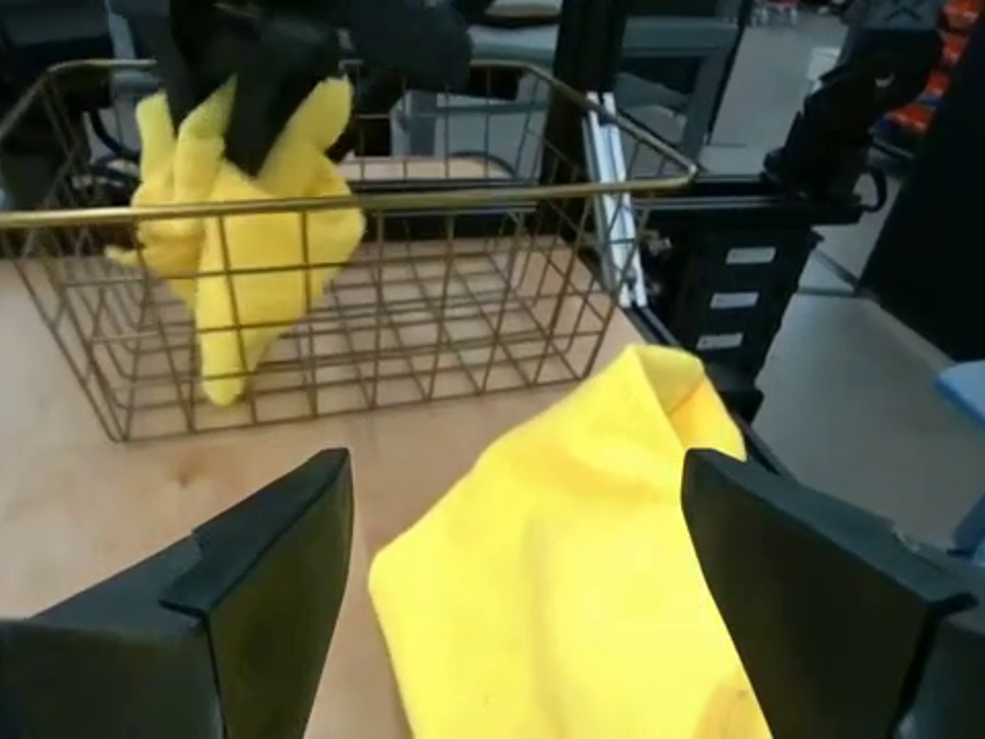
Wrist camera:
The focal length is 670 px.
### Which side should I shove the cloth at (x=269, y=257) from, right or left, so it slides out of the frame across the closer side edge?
Right

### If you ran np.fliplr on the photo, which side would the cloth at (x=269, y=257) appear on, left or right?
Right

